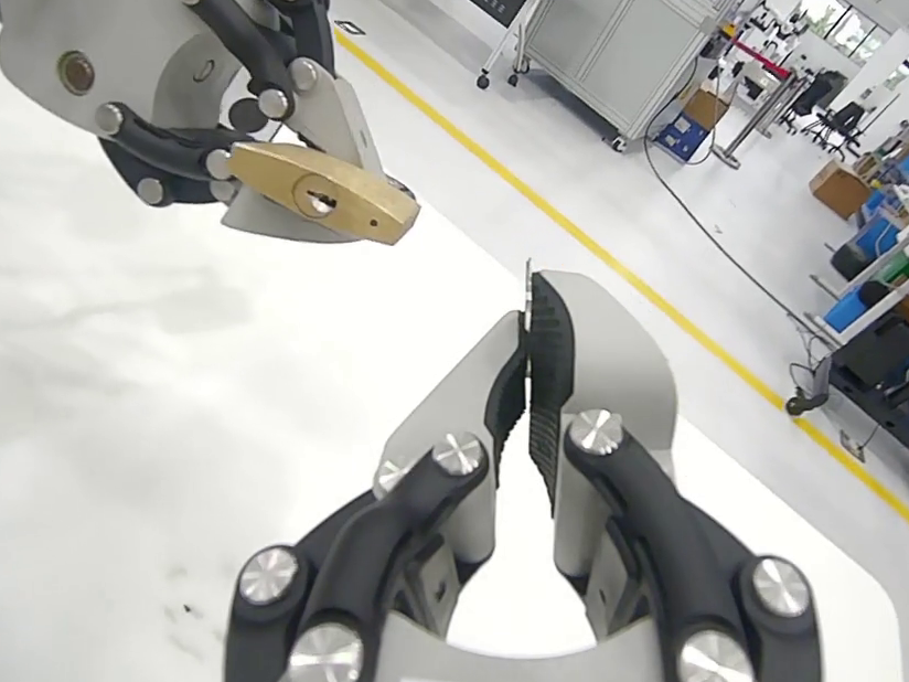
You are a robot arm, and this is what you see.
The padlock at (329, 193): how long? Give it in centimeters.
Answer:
5.4 cm
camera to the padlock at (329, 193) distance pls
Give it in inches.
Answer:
5.5 in
